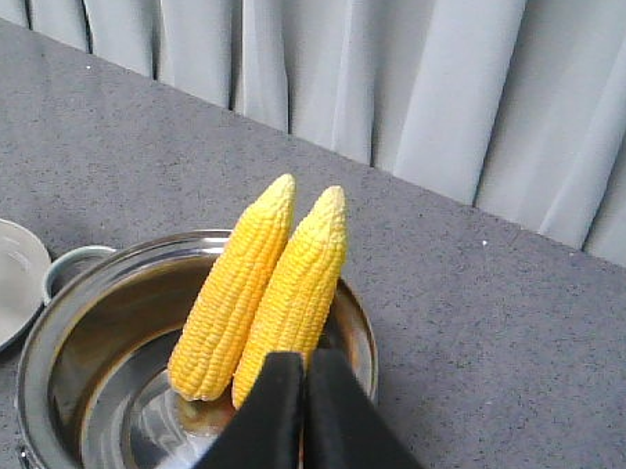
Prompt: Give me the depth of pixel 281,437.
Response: Depth: 8.6 cm.

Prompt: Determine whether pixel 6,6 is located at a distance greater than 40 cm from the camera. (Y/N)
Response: Y

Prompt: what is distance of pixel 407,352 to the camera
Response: 63.6 cm.

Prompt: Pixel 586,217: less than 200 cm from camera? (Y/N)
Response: Y

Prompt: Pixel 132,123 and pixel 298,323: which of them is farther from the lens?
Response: The farther one is pixel 132,123.

